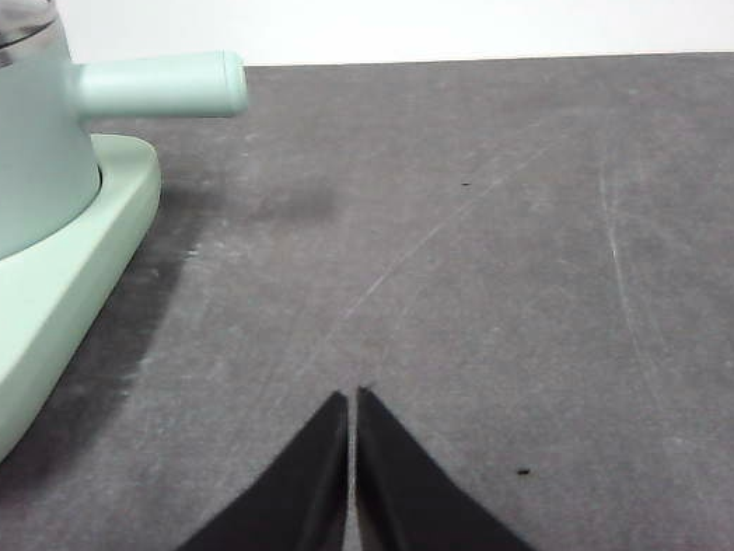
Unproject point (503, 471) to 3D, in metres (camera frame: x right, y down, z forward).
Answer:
(0.053, 0.076, 0.250)

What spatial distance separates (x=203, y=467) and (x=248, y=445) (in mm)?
20

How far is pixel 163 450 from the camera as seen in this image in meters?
0.26

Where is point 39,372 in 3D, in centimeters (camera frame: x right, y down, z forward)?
(-12.5, 3.7, 24.1)

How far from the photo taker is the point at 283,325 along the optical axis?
12.77 inches

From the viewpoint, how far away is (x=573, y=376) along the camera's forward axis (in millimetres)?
292

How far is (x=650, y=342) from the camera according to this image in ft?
1.02

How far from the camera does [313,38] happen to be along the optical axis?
66.7cm

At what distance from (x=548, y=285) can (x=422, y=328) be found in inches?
3.14

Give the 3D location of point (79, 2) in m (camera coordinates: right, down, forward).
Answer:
(-0.302, -0.287, 0.651)

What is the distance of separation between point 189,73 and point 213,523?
264 millimetres

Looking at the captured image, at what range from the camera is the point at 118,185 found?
33.6cm

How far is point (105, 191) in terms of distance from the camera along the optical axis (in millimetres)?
329

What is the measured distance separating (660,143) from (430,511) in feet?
1.59

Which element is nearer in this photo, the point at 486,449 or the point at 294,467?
the point at 294,467

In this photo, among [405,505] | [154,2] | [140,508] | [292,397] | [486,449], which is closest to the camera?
[405,505]

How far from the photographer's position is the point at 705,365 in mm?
297

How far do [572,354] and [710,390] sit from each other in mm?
59

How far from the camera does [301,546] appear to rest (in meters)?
0.07

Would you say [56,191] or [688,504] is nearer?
[688,504]

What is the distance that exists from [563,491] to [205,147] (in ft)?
1.27

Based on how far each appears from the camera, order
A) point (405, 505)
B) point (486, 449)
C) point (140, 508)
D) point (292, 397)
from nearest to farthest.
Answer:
point (405, 505) → point (140, 508) → point (486, 449) → point (292, 397)

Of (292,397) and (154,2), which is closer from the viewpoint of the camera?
(292,397)
